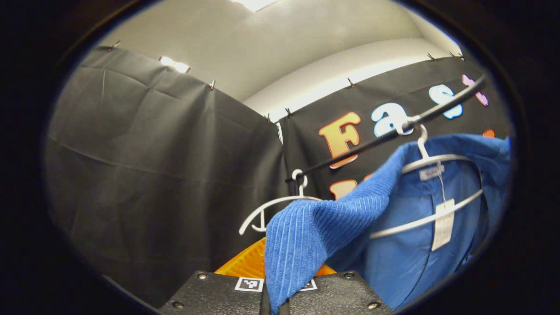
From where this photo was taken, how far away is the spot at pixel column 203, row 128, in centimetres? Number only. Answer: 62.7
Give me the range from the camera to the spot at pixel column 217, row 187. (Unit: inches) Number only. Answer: 23.1
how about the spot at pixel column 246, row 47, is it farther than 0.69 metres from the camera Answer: Yes
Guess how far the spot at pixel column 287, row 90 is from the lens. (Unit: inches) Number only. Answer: 72.6
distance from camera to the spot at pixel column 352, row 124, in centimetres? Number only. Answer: 76.9
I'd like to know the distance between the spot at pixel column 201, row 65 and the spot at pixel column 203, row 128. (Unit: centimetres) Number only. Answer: 146.1
